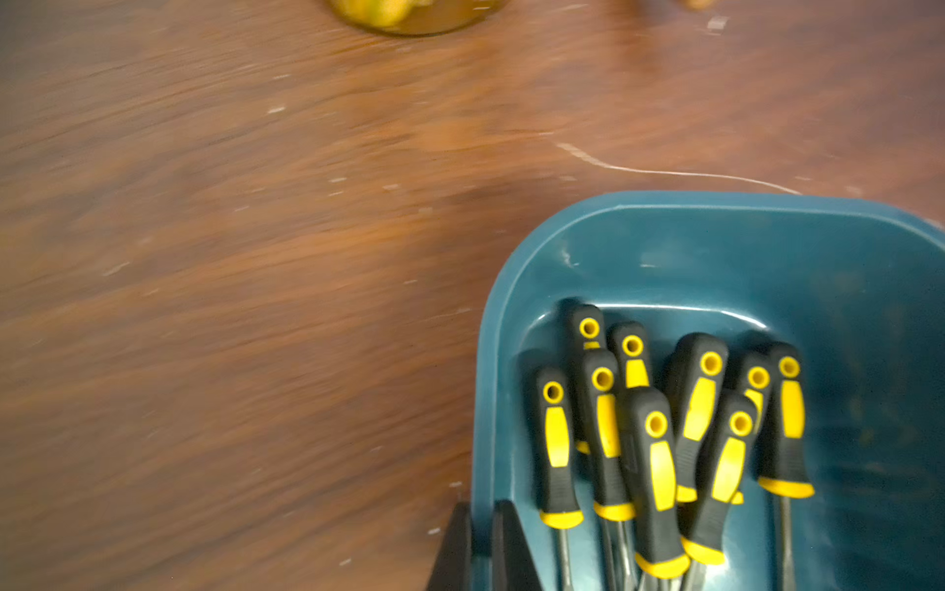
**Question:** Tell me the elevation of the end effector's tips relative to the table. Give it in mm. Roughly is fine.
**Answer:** 54

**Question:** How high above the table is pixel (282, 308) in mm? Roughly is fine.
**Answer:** 0

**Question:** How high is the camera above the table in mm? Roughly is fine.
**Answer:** 158

